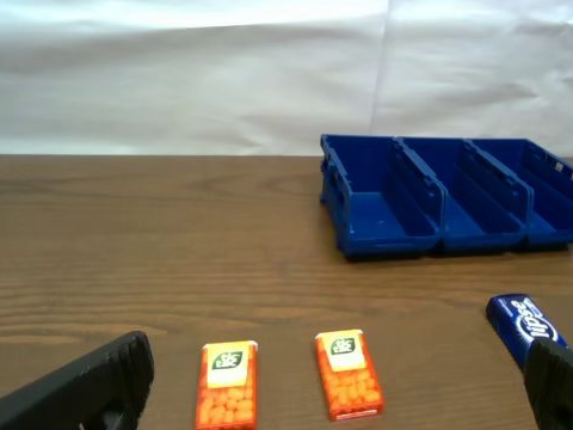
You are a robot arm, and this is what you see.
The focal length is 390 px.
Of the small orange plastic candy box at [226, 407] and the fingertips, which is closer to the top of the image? the fingertips
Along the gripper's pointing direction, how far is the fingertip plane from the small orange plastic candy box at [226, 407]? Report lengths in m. about 0.088 meters
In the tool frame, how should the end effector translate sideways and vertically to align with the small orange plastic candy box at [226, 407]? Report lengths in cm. 7.2 centimeters to the left, then 14.2 centimeters down
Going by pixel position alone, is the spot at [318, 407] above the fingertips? no
